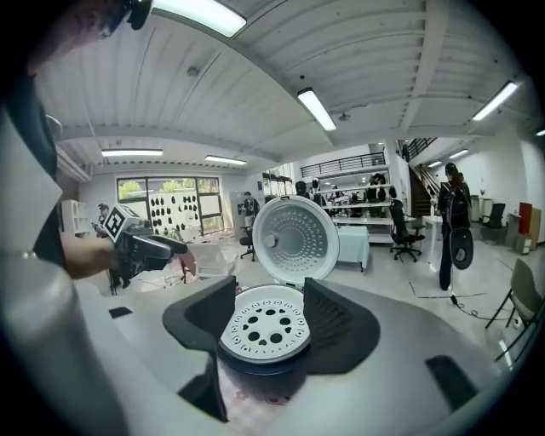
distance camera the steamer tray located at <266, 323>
0.266 m
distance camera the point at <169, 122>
1.584 m
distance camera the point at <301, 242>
0.355 m
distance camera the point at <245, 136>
2.722 m
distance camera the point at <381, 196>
2.244 m
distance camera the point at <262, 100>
1.598 m
